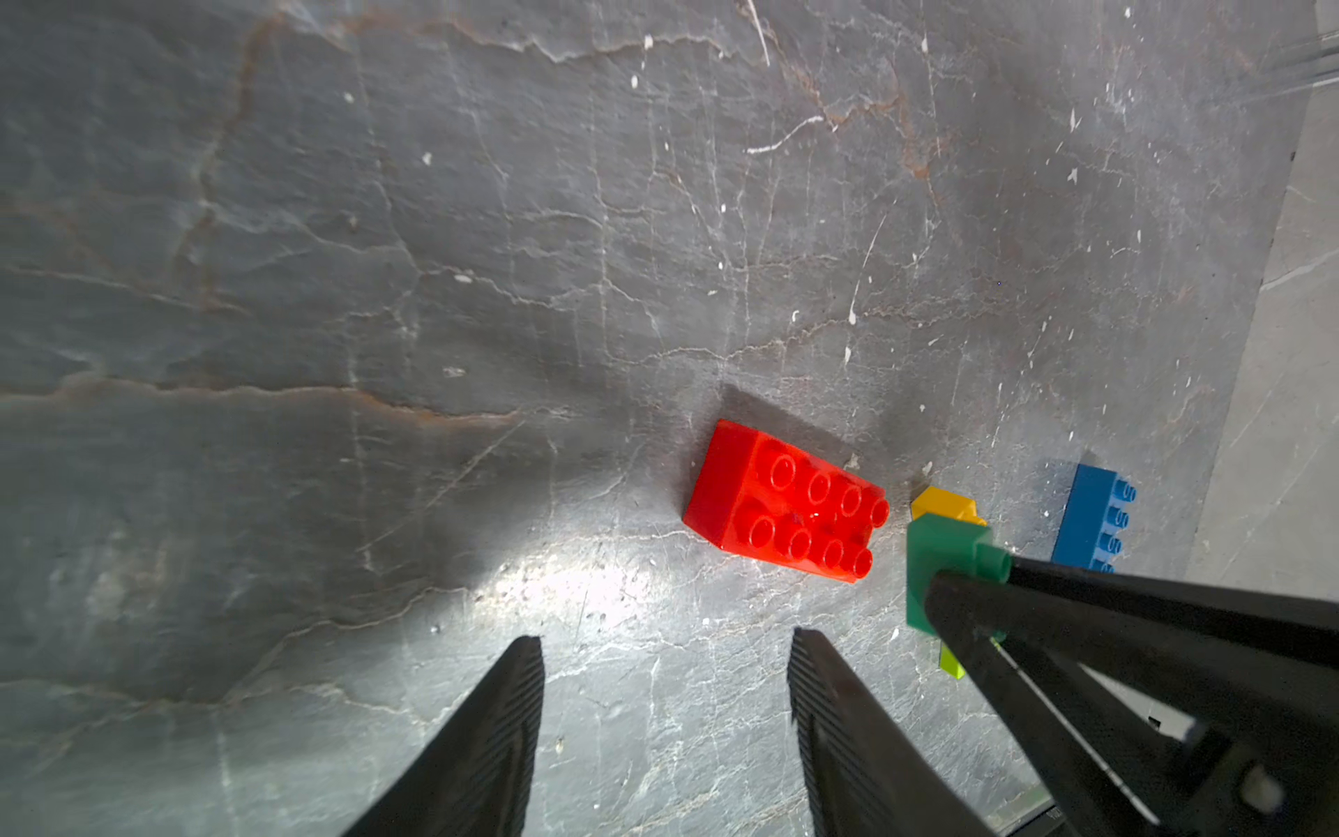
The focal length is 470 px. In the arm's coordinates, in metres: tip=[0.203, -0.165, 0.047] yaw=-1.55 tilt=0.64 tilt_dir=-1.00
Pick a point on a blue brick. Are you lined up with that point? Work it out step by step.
Blue brick: at (1089, 517)
Where the gripper would land, going straight down: (591, 583)
Gap right in the picture: about 0.321 m
Gap up in the picture: about -0.046 m (measured in the arm's xy plane; from this camera angle, the point appears above the landing spot)
Picture right, in the arm's axes = (cos(yaw), sin(yaw)) = (cos(-1.55), sin(-1.55)) = (0.021, -1.000)
Picture up, in the arm's axes = (-sin(yaw), cos(yaw)) = (1.000, 0.021)
Move = gap right * picture right + gap up * picture up = 0.321 * (0.021, -1.000) + (-0.046) * (1.000, 0.021) = (-0.039, -0.322) m
Target = tip + move = (0.203, -0.165) + (-0.039, -0.322) = (0.164, -0.487) m
Length of the move = sqrt((-0.039)^2 + (-0.322)^2) = 0.324 m
Lined up (within 0.02 m)? 0.324 >= 0.02, so no
